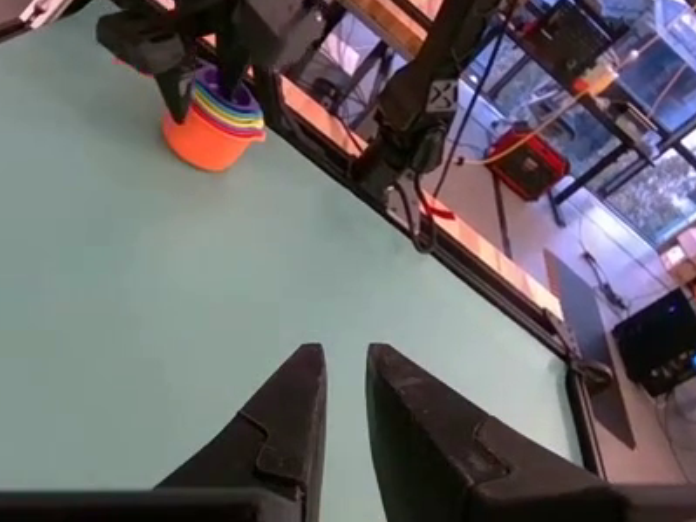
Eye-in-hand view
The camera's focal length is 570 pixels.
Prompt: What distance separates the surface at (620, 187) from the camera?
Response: Its depth is about 4.527 m.

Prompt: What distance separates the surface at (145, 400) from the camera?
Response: Its depth is about 0.345 m.

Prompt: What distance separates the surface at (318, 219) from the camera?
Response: Its depth is about 0.613 m.

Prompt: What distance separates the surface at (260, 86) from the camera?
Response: Its depth is about 0.643 m.

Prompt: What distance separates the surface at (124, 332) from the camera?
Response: Its depth is about 0.366 m.

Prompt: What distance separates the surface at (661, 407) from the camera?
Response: Its depth is about 3.599 m.

